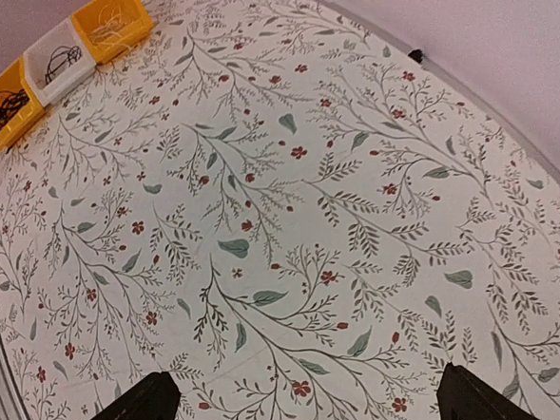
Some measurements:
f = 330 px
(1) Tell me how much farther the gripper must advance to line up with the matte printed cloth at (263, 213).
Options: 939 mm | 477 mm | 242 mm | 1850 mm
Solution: 242 mm
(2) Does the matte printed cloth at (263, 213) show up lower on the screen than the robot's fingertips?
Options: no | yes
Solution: no
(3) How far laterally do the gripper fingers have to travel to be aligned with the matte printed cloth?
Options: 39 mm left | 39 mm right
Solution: 39 mm left
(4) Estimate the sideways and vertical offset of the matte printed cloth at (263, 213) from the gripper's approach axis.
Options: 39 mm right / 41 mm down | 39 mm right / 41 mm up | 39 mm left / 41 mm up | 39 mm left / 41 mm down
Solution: 39 mm left / 41 mm down
